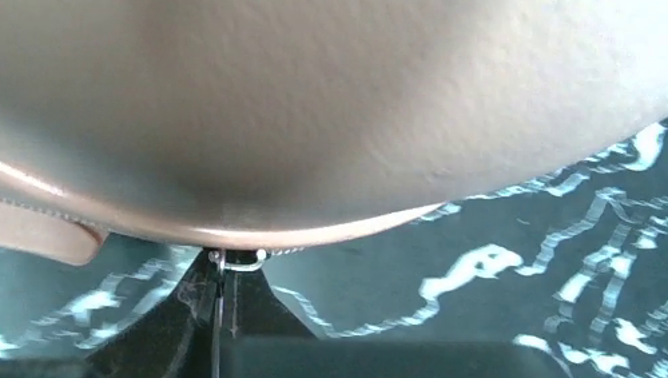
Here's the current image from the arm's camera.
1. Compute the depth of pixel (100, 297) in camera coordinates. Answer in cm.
21.6 cm.
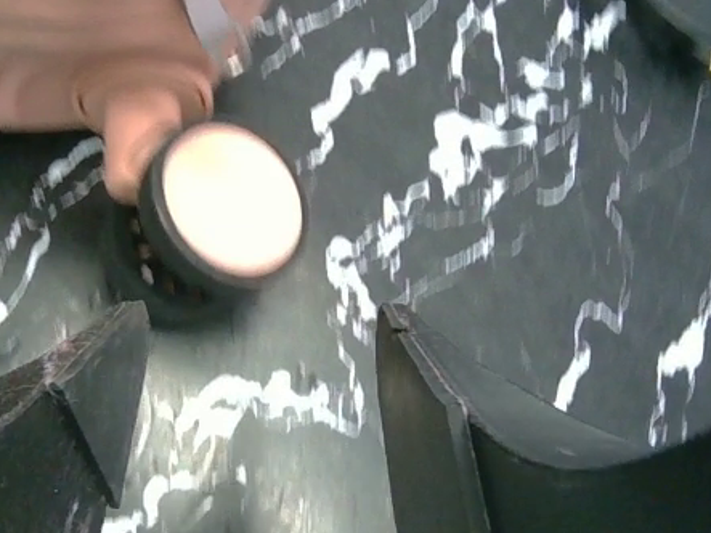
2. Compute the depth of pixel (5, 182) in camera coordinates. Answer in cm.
23.8 cm.
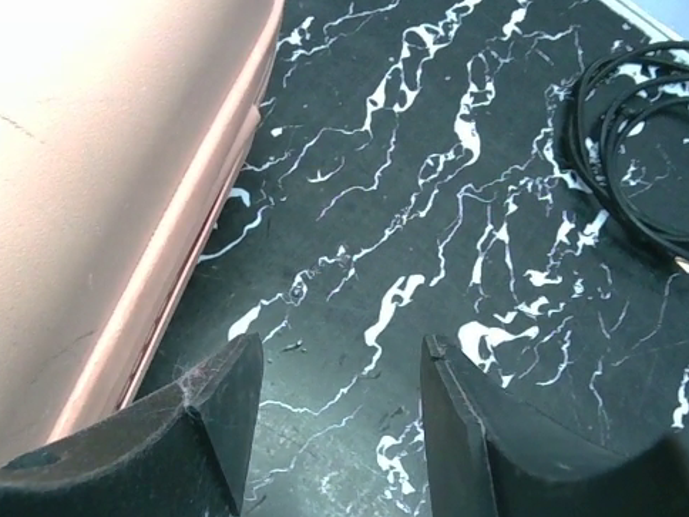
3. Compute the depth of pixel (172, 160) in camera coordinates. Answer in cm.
19.2 cm.
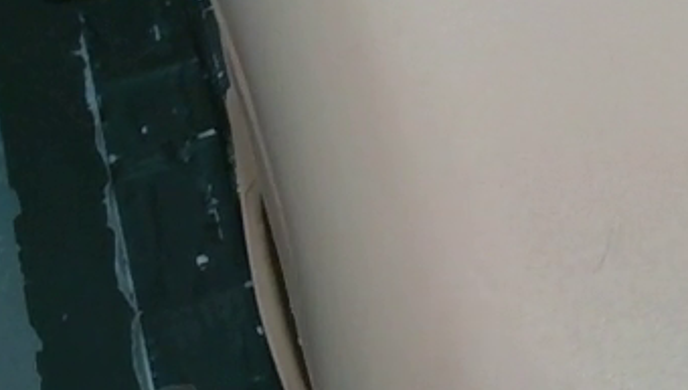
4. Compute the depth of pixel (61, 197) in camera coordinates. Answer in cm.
51.8 cm.
